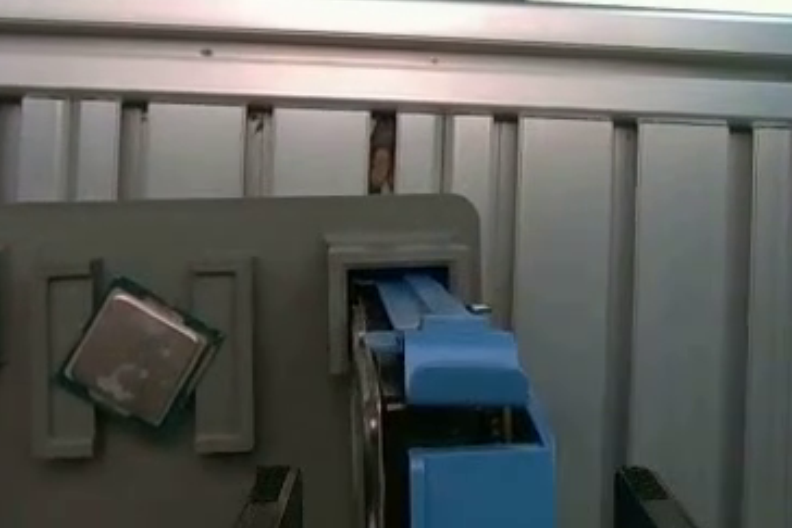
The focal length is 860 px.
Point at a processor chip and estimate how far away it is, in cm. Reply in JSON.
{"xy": [140, 357], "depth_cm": 25.3}
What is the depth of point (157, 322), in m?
0.253
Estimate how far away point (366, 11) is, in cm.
28.2
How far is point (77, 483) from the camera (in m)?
0.262
